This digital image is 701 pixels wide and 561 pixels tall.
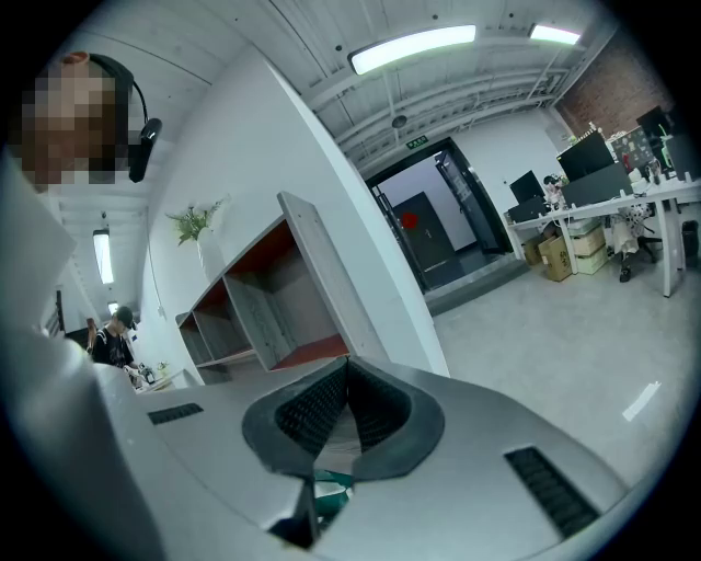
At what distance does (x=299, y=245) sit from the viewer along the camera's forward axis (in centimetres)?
27.5

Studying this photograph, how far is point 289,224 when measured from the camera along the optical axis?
10.86 inches

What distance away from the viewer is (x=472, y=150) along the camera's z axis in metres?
2.189

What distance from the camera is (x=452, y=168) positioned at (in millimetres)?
2672

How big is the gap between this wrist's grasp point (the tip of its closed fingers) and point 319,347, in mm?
310

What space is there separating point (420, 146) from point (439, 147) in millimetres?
1004

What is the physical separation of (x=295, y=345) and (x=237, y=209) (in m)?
0.503

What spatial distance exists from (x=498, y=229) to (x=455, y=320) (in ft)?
6.249

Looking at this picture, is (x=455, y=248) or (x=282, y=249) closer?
(x=282, y=249)

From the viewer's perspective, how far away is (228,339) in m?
0.545

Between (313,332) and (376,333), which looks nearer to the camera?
(376,333)

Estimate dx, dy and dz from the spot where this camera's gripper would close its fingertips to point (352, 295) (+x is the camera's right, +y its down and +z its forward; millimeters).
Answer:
(9, -13, 252)

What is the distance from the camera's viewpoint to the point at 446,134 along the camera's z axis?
7.288 ft

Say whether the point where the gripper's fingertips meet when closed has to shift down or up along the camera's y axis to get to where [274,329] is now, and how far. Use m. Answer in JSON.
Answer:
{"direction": "down", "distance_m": 0.095}

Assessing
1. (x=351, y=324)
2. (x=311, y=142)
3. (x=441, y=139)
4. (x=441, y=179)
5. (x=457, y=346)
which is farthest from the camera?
(x=441, y=179)

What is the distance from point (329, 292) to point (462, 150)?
146.69 inches

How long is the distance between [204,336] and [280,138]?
0.727m

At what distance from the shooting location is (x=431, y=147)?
8.250ft

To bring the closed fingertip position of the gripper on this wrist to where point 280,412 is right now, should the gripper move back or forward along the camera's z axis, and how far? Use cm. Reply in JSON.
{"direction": "back", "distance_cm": 5.3}

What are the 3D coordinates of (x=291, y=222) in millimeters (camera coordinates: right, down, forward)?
(-104, -95, 275)

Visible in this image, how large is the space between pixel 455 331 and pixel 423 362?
209.9 centimetres

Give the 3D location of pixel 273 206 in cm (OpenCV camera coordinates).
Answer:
(-23.0, -20.9, 44.2)

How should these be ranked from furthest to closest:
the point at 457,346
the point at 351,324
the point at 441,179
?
1. the point at 441,179
2. the point at 457,346
3. the point at 351,324

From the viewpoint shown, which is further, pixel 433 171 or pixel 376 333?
pixel 433 171

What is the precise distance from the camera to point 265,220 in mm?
457

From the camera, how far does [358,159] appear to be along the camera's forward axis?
2470 mm

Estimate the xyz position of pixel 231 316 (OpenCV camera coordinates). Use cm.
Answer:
(-48.1, 15.8, 57.4)
